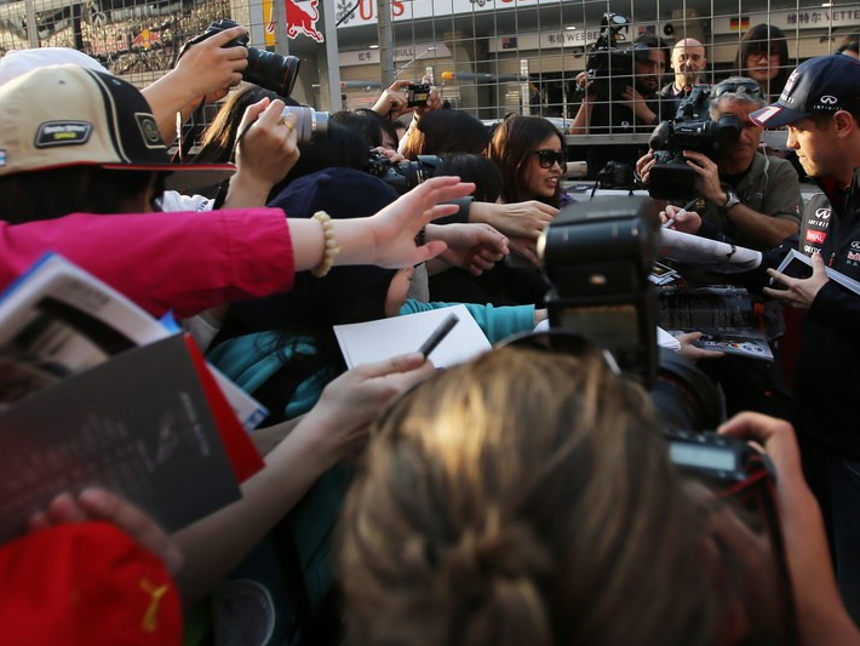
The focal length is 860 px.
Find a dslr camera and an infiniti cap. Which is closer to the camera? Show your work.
Dslr camera: at (623, 303), depth ≈ 71.3 cm
Infiniti cap: at (823, 92), depth ≈ 157.8 cm
Compare the depths: 71.3 < 157.8
Closer: dslr camera
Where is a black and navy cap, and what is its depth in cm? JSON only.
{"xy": [67, 125], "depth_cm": 93.4}
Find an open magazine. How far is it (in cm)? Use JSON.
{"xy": [57, 427], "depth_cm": 61.6}
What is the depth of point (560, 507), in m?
0.53
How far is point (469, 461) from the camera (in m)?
0.54
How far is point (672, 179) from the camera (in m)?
1.94
